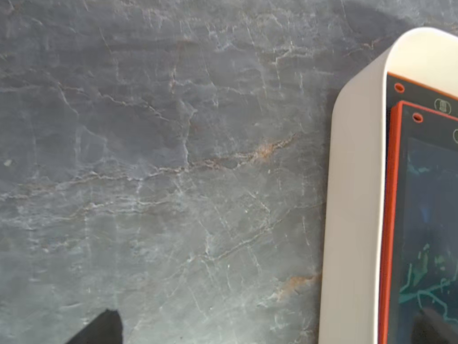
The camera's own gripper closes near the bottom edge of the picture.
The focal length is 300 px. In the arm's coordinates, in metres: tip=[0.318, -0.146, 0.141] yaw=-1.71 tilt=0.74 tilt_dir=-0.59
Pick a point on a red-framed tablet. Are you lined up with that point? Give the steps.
Red-framed tablet: at (447, 265)
Going straight down, the gripper lands at: (192, 268)
Error right in the picture ≈ 0.200 m
Error up in the picture ≈ -0.004 m
Picture right, in the arm's axes = (cos(yaw), sin(yaw)) = (cos(-1.71), sin(-1.71)) = (-0.139, -0.990)
Picture up, in the arm's axes = (-sin(yaw), cos(yaw)) = (0.990, -0.139)
Move = error right · picture right + error up · picture up = 0.200 · (-0.139, -0.990) + (-0.004) · (0.990, -0.139) = (-0.032, -0.197) m
New position = tip + move = (0.318, -0.146) + (-0.032, -0.197) = (0.286, -0.343) m
Length of the move = √((-0.032)² + (-0.197)²) = 0.200 m
Lined up (within 0.02 m)? 0.200 ≥ 0.02, so no
